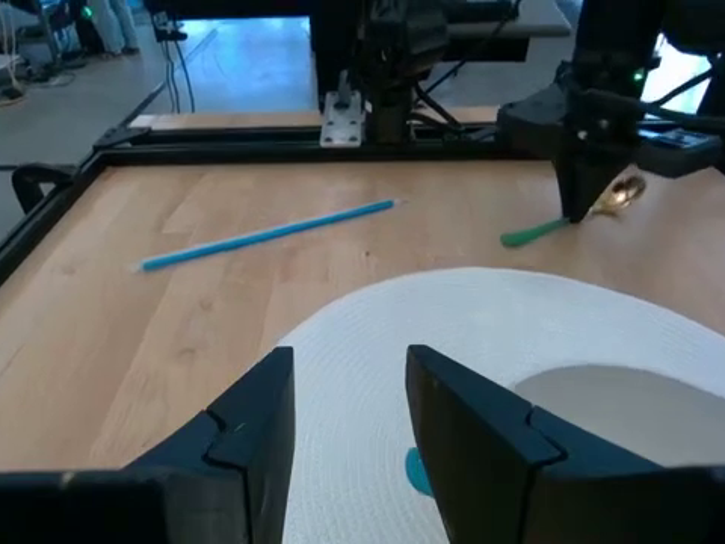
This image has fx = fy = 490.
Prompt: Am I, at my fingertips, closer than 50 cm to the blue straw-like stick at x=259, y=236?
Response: Yes.

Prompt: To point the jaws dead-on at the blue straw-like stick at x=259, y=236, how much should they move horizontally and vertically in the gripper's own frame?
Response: 5.3 cm left, 7.0 cm down.

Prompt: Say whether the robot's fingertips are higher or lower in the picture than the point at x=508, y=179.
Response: Lower.

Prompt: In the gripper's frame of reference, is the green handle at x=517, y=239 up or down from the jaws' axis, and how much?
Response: 6.6 cm down.

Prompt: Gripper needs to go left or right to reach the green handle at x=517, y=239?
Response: Right.

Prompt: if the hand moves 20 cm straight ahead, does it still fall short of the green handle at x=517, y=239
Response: Yes.

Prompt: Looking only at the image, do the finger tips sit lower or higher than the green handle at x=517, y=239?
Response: Lower.

